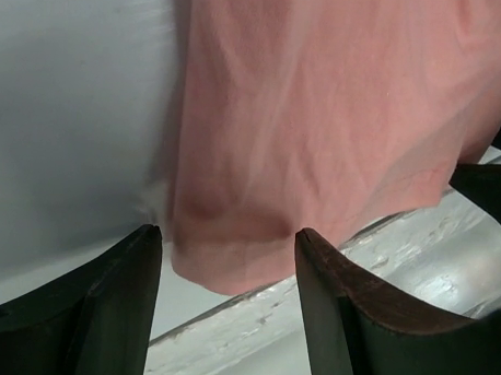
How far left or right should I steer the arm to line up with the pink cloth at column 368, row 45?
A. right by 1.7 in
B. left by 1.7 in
A
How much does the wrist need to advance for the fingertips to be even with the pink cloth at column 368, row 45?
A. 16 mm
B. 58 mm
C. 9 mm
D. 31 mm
D
